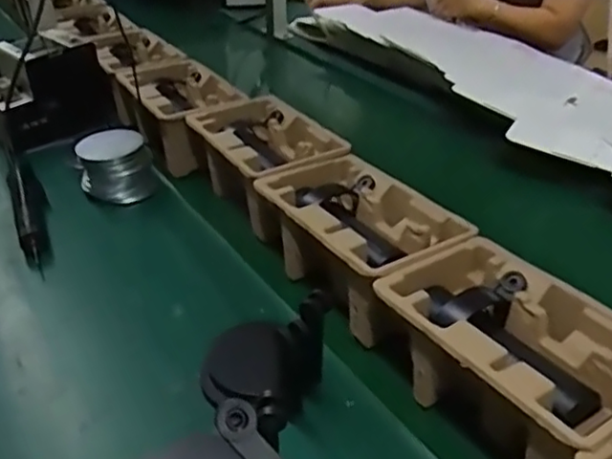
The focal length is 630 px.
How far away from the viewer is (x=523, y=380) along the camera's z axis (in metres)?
0.477

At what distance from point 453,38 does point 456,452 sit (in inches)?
38.03

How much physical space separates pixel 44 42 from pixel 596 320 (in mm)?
943

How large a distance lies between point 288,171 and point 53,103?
502 millimetres

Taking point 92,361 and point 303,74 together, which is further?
point 303,74

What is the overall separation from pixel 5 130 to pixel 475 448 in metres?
0.855

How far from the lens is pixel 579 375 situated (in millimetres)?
522

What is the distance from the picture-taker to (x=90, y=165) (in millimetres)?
853

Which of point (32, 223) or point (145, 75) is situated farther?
point (145, 75)

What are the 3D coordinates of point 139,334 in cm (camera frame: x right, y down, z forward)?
(-18.9, 11.8, 69.8)

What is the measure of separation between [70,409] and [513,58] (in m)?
1.014

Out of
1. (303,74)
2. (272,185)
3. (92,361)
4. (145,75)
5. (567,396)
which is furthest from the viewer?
(303,74)

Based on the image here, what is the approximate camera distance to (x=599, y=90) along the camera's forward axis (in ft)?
3.670

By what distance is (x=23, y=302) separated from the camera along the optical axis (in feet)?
2.393

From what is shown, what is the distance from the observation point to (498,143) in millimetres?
1027

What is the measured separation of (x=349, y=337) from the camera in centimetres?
66.1

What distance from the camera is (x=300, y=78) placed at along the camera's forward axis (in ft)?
5.139

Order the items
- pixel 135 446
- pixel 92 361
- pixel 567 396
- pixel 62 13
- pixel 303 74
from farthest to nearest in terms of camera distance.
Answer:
pixel 303 74 > pixel 62 13 > pixel 92 361 > pixel 135 446 > pixel 567 396

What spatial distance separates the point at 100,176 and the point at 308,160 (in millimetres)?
302

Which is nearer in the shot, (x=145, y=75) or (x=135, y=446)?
(x=135, y=446)

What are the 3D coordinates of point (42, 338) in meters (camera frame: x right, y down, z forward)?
(-0.299, 0.123, 0.696)

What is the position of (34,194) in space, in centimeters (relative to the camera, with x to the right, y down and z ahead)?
(-35.2, -4.5, 79.6)

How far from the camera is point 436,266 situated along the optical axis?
2.005 feet
